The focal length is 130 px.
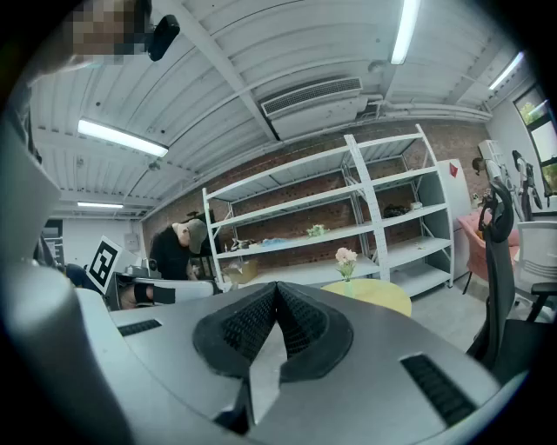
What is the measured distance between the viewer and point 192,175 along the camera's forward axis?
8.523ft

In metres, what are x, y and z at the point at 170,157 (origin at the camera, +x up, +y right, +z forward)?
(1.181, -2.038, 1.912)

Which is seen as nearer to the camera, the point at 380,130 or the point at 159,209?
the point at 380,130

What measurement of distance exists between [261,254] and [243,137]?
2068 mm

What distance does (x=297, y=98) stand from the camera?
122.7 centimetres

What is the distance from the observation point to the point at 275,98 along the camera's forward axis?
48.09 inches

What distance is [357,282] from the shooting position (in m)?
0.785

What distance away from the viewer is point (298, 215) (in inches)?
78.62

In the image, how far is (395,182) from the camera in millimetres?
1394

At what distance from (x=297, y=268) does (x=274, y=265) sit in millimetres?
458

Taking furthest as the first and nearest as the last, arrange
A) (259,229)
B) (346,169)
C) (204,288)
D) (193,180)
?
(193,180) → (259,229) → (346,169) → (204,288)

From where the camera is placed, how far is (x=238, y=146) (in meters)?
2.253

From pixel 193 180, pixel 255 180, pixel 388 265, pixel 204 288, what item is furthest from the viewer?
pixel 193 180

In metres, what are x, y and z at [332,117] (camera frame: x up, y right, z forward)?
(1.482, 0.778, 1.530)

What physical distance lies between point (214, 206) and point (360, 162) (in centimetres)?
256.0

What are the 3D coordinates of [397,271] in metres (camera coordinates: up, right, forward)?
(-0.740, 1.710, 1.447)

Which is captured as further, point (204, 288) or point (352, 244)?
point (352, 244)

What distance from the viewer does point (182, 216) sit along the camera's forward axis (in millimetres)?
2858

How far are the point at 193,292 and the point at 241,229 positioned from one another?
2228 millimetres

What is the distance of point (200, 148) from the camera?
6.528ft

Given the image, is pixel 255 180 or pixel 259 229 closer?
pixel 255 180

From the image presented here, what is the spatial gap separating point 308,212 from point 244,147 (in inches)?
69.15

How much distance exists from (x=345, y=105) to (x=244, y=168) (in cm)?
190.6
